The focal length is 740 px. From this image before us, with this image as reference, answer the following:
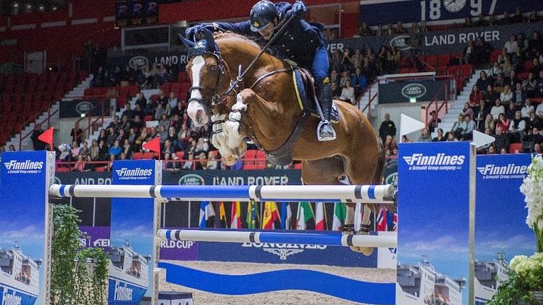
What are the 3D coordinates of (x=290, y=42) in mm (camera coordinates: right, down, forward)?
(143, -848, 5676)

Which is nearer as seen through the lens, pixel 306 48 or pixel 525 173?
pixel 525 173

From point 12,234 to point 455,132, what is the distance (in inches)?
333

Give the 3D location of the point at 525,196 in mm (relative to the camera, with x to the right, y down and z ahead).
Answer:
(1423, 248, 4117)

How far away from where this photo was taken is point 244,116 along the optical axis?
489cm

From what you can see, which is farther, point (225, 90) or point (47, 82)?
point (47, 82)

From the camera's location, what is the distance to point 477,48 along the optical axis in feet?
52.2

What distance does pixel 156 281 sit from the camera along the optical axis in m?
5.80

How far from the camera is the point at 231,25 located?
5.72 meters

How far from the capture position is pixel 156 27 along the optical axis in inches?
906

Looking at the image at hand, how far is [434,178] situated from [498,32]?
44.2 feet

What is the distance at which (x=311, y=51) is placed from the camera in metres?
5.80

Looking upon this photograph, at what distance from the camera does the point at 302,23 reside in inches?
221

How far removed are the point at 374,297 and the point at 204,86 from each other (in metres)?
2.21

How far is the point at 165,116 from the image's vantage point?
17031mm

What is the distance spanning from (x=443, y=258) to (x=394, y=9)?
640 inches

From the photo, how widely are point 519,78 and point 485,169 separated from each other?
9993 mm

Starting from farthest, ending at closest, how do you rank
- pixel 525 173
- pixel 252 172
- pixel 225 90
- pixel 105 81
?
pixel 105 81 → pixel 252 172 → pixel 225 90 → pixel 525 173

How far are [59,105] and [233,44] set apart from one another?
16.1 meters

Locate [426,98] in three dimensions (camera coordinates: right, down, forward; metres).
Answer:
(3.14, -1.09, 14.94)

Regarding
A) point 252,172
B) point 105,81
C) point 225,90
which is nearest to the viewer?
point 225,90

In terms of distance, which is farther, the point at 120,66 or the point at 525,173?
the point at 120,66

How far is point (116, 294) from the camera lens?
6086mm
